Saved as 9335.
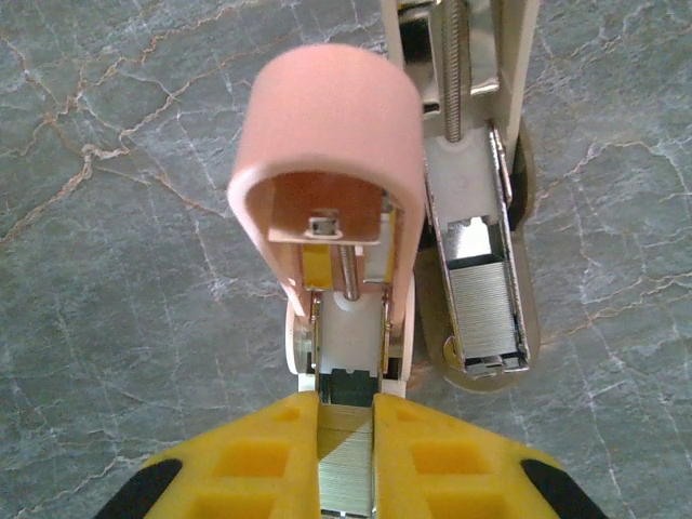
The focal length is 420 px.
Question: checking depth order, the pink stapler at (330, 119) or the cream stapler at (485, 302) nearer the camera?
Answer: The pink stapler, by the look of it.

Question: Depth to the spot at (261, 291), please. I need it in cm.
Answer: 11.7 cm or so.

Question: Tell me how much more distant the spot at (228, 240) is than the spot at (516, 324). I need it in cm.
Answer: The spot at (228, 240) sits 2.4 cm further back.

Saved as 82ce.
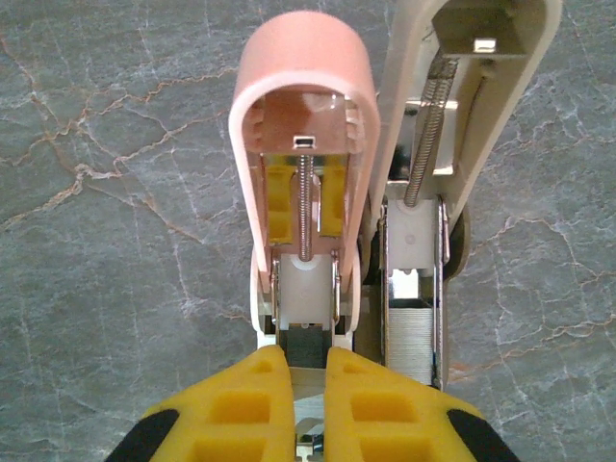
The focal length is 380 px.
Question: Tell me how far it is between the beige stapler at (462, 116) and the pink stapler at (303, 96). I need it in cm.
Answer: It comes to 3.6 cm.

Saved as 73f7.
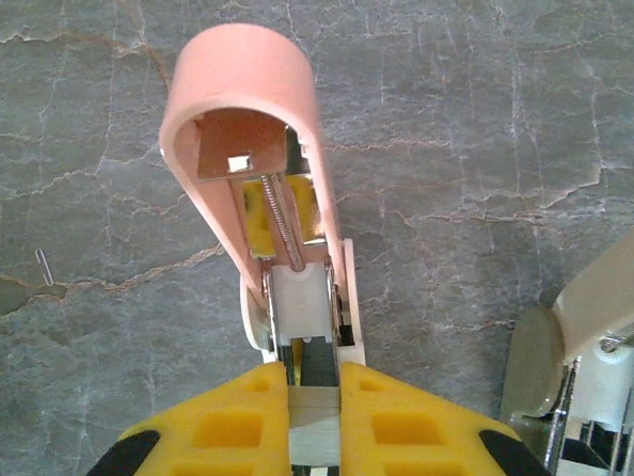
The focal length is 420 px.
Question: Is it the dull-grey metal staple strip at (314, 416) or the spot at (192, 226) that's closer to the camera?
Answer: The dull-grey metal staple strip at (314, 416), it seems.

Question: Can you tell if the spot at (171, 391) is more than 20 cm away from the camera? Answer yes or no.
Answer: no

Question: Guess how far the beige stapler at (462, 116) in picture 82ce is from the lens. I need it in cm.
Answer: 8.0 cm from the camera.

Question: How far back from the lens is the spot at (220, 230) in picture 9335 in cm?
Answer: The depth is 11.7 cm.

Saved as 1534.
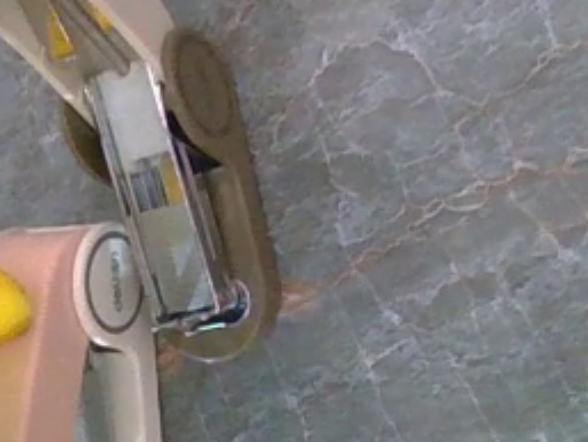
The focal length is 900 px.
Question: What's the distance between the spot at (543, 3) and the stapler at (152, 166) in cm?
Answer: 8.0 cm or so.

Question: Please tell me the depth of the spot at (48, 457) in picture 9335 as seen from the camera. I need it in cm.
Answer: 12.9 cm, roughly.

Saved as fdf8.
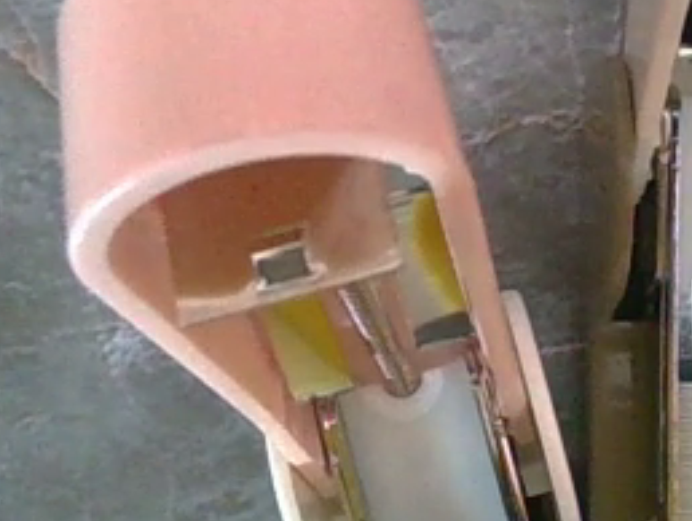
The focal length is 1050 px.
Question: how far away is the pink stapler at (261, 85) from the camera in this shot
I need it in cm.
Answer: 5.3 cm.

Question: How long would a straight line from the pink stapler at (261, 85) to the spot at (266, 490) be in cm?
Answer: Best guess: 8.1 cm.

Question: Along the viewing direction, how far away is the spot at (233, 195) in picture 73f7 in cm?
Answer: Roughly 7.4 cm from the viewpoint.

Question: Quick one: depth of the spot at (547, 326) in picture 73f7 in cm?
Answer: 9.5 cm from the camera.

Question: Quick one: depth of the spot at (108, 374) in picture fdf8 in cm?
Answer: Around 12.8 cm.

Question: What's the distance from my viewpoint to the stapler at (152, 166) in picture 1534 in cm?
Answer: Depth: 17.6 cm.

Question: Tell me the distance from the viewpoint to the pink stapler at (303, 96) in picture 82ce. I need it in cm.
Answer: Maybe 6.6 cm.

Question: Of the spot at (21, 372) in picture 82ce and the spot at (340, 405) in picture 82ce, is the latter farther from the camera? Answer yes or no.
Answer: no

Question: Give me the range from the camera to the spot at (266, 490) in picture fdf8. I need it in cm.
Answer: The spot at (266, 490) in picture fdf8 sits about 12.6 cm away.

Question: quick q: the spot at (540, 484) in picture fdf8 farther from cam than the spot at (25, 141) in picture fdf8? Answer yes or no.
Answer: no

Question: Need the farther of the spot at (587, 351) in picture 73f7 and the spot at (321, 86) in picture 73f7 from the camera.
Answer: The spot at (321, 86) in picture 73f7, I'd say.

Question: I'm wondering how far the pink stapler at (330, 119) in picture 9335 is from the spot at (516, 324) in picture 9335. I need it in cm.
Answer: Just about 7.0 cm.

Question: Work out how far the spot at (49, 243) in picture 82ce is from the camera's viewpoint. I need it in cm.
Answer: It's about 11.6 cm away.

